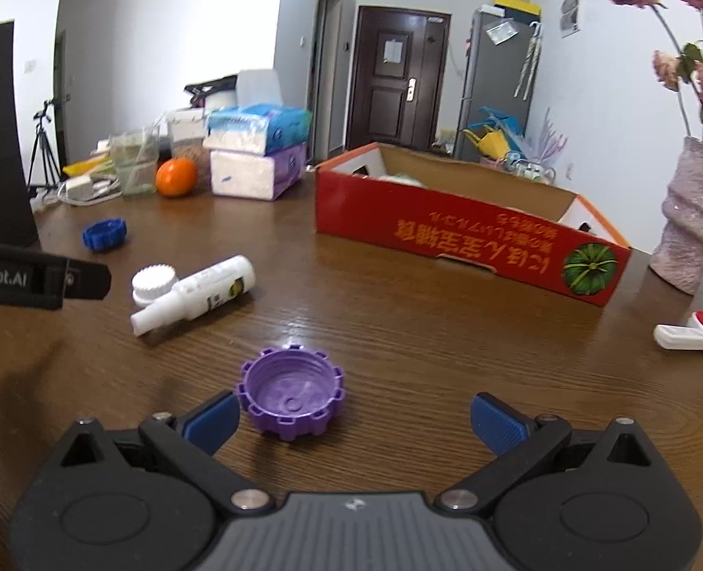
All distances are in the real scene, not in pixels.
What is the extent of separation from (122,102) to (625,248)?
3.864 m

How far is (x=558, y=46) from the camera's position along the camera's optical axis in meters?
1.673

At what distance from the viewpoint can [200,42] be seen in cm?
222.5

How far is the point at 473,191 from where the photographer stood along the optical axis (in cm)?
50.7

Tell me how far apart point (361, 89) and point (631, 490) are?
16.064ft

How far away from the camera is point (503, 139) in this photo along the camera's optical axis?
2201 millimetres

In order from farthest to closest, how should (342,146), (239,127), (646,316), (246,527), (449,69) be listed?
(342,146) → (449,69) → (239,127) → (646,316) → (246,527)

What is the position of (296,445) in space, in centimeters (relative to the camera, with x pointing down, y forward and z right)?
(7.8, 16.1, -2.7)

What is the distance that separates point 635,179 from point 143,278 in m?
1.379

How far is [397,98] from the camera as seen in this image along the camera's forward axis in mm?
4149

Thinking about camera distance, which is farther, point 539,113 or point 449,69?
point 449,69

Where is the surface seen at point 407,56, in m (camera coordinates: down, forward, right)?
(-2.948, 3.825, 0.696)

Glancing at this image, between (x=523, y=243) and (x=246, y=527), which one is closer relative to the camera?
(x=246, y=527)

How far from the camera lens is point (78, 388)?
0.167m

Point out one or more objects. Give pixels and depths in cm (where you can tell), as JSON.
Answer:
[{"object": "purple cap", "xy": [290, 398], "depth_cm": 17.3}, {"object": "vase", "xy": [697, 219]}, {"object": "red cardboard box", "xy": [470, 233], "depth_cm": 32.1}]

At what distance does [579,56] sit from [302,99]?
2434 mm

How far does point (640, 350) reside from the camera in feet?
0.810

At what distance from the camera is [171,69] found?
2.380 meters
